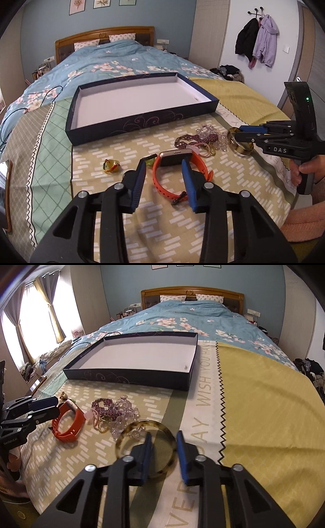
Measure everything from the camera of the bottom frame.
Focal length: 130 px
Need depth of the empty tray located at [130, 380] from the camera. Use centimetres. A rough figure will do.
About 19 cm.
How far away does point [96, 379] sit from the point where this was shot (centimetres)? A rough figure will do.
About 21 cm.
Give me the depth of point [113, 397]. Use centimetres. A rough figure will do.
About 18 cm.
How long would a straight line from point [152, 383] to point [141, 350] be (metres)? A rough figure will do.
About 0.15 m.
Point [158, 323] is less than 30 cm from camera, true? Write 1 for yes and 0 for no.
0
